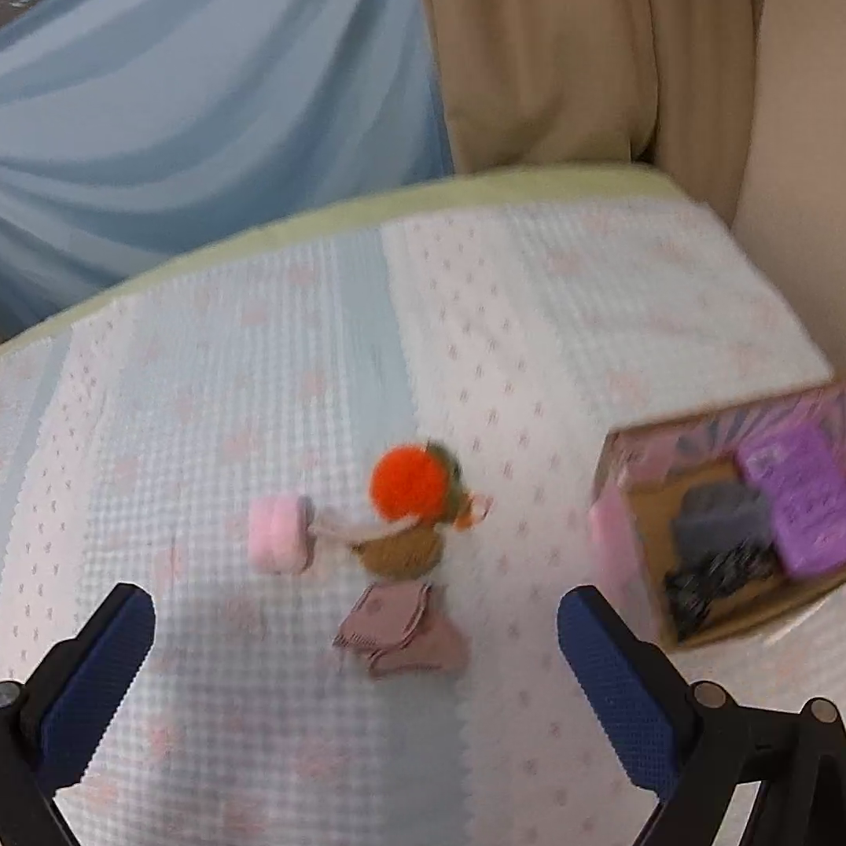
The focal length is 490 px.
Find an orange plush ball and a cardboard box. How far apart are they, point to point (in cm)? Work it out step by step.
Orange plush ball: pixel (410, 482), depth ≈ 41.3 cm
Cardboard box: pixel (645, 472), depth ≈ 35.2 cm
Gap across the image ≈ 19.6 cm
Depth gap = 41.3 - 35.2 = 6.1 cm
Distance = √(gap across the image² + depth gap²) = √(19.6² + 6.1²) = 20.5 cm
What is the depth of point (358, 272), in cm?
62.7
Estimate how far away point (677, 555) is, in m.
0.341
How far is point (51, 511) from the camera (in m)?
0.573
